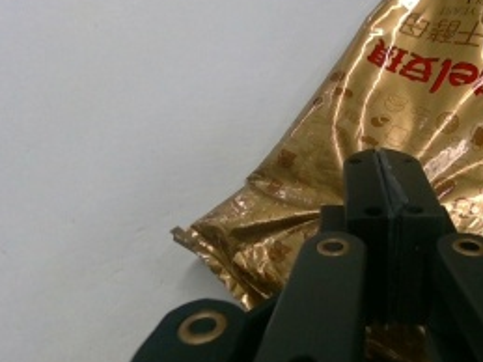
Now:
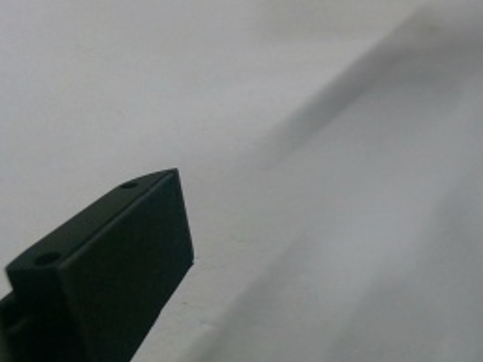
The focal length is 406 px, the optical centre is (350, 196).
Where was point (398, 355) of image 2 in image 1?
out of view
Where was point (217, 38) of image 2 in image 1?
[137, 125]
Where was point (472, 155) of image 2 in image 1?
hidden
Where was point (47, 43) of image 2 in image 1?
out of view
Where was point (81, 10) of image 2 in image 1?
out of view
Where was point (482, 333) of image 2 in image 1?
out of view
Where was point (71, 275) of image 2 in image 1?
on the gripper
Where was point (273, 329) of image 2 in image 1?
out of view
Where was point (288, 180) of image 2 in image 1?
hidden
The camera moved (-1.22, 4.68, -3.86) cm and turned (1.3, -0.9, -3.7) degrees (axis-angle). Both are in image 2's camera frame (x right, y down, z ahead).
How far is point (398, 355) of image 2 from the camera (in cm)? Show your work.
In image 1: out of view, so can't triangulate
Estimated depth ≈ 11.8 cm
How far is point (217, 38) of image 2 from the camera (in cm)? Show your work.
In image 1: (137, 125)
Lens distortion: small
With the camera's turn undone = (137, 125) rotated by (-1.3, 0.9, 3.7) degrees = (151, 122)
Disparity in y = 122 − 38 = 84 px
Pixels from centre = 122 − 196 = -74 px
Depth = (focal length × move down − pixels from centre × move ahead) ÷ disparity = (406 × 4.68 − (-74) × (-3.86)) ÷ 84 = (1900.08 − 285.64) ÷ 84 = 1614.44 ÷ 84 = 19.2 cm
